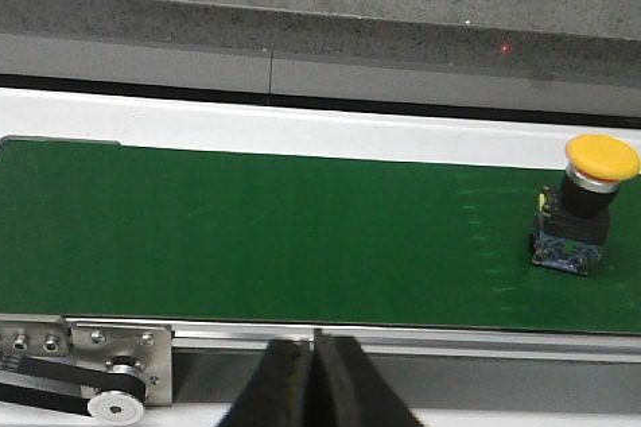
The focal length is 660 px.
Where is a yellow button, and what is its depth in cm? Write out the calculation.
Pixel: (608, 158)
Edges: (568, 158), (638, 158)
Span in the image = 638 − 568 = 70 px
True span ≈ 3.6 cm
Depth = focal length × true span / span in the image = 660 × 3.6 / 70 = 33.9 cm
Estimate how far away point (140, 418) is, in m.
0.343
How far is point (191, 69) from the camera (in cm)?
61.4
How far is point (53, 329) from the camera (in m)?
0.329
